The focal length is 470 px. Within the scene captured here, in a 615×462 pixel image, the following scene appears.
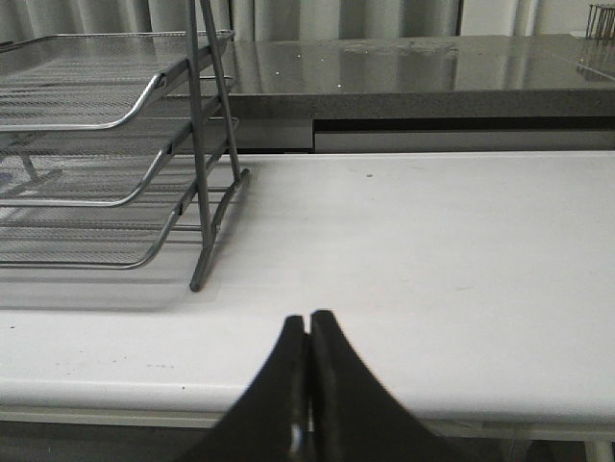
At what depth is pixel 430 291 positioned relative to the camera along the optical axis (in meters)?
0.430

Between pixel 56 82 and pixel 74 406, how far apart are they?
35.4 cm

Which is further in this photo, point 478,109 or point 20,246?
point 478,109

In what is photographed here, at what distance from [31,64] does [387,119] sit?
0.493 meters

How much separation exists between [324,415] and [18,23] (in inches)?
60.21

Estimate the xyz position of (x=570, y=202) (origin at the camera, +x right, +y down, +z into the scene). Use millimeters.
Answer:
(321, -21, 577)

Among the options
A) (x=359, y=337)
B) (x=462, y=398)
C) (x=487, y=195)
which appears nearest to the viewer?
(x=462, y=398)

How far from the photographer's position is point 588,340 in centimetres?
37.0

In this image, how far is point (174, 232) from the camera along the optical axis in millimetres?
542

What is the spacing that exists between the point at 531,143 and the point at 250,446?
76.0cm

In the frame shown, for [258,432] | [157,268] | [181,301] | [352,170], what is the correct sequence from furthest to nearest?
1. [352,170]
2. [157,268]
3. [181,301]
4. [258,432]

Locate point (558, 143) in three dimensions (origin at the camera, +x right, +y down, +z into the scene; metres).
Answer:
(0.382, -0.114, 0.718)

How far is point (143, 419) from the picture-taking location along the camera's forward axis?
34.8cm

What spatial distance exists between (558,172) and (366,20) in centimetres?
73.0

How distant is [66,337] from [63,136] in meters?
0.165

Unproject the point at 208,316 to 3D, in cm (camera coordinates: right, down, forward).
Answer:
(-8.4, 8.3, 41.0)

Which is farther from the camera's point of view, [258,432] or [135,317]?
[135,317]

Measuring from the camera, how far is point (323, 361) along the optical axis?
88 mm

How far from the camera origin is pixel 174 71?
40.4 centimetres

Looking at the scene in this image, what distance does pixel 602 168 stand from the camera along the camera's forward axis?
66.1 cm

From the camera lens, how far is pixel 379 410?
0.072 m

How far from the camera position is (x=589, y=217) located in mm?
545

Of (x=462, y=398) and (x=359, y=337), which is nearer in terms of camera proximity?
(x=462, y=398)
